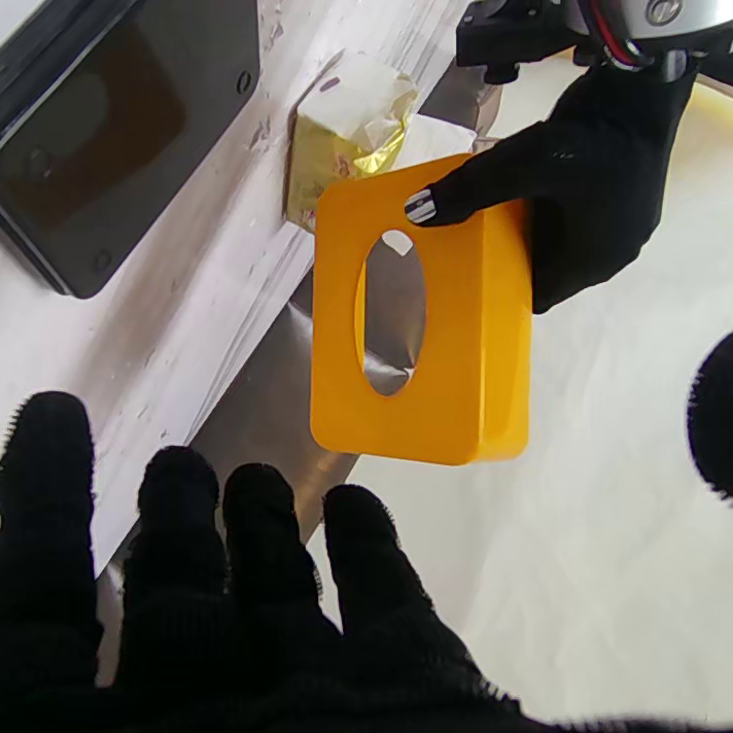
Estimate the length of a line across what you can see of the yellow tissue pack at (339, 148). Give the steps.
Actual size ≈ 15.0 cm
Edges: (302, 227), (380, 63)
Size in the image = sqrt((380 - 302)^2 + (227 - 63)^2) = 182 px
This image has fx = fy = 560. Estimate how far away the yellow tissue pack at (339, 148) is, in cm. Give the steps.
Depth = focal length * actual size / size in the image = 560 * 15.0 / 182 = 46.2 cm
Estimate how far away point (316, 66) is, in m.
0.424
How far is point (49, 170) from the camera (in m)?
0.197
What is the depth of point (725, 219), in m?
0.872
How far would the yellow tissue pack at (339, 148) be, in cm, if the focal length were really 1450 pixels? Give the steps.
Depth = focal length * actual size / size in the image = 1450 * 15.0 / 182 = 119.5 cm
